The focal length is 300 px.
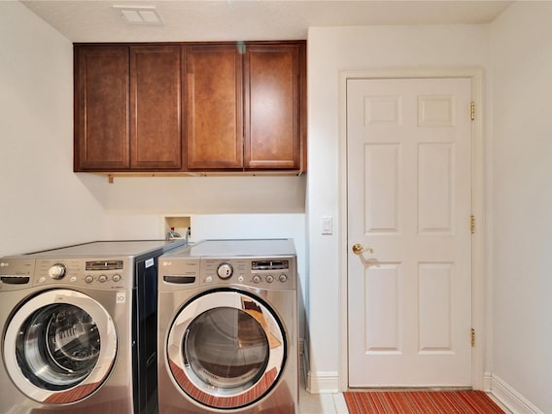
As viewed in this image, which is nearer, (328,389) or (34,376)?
(34,376)

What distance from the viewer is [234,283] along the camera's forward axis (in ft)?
5.15

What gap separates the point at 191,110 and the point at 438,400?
96.6 inches

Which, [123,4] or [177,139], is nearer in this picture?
[123,4]

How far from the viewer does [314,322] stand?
1945mm

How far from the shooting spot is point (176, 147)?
83.5 inches

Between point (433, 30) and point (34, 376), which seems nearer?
point (34, 376)

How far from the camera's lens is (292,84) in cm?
207

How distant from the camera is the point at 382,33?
75.3 inches

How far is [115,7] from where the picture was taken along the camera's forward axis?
1758 mm

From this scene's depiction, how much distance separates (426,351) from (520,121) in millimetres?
1498

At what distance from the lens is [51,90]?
6.53 ft

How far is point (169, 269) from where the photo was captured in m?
1.60

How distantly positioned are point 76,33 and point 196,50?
77 cm

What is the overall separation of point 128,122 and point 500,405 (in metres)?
2.97

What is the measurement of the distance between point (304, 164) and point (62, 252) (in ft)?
5.08

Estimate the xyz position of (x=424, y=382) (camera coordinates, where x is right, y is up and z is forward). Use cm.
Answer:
(97, -114, 193)

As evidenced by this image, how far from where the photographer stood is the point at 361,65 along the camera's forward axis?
75.9 inches

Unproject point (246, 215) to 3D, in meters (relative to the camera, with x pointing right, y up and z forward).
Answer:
(-0.23, -0.07, 2.42)

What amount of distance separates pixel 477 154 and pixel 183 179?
2.10 meters

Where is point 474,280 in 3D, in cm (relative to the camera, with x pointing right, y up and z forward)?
(129, -47, 190)
